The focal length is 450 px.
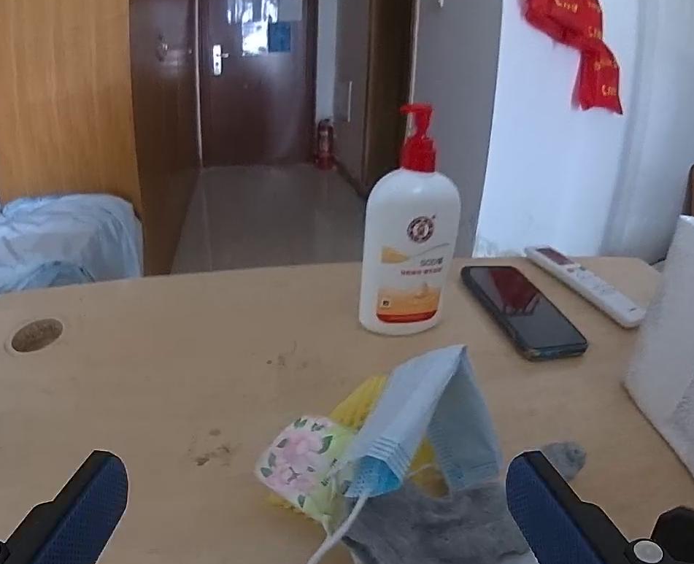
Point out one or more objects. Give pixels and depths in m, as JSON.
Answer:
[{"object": "white pump bottle", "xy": [409, 261], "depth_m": 0.363}, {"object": "remote", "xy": [584, 283], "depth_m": 0.487}, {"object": "wooden table", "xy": [168, 400], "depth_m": 0.308}, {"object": "floral cloth", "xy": [306, 451], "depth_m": 0.230}, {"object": "phone", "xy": [522, 312], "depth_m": 0.428}, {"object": "grey sock", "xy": [430, 546], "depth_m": 0.195}]

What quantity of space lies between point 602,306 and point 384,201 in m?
0.30

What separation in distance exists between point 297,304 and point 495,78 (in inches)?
56.13

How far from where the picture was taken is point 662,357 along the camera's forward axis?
0.965 feet

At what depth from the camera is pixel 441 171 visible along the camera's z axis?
1.98 m

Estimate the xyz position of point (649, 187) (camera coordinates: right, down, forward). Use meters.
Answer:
(1.510, -0.501, 1.838)

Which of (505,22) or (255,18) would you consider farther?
(255,18)

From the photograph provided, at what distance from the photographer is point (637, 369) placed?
0.32 m

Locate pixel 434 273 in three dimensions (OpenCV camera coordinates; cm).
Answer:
(7.4, -0.7, 37.6)

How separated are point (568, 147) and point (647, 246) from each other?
85.7 centimetres

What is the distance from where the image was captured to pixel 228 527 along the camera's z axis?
22.0 centimetres

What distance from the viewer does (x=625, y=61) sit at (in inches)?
58.82

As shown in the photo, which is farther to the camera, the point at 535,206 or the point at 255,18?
the point at 255,18

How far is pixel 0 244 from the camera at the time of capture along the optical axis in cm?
110.5

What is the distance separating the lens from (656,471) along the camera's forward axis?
259 millimetres

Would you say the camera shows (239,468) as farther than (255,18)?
No

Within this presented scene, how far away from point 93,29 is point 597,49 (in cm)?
179.7

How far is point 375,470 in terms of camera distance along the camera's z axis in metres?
0.17
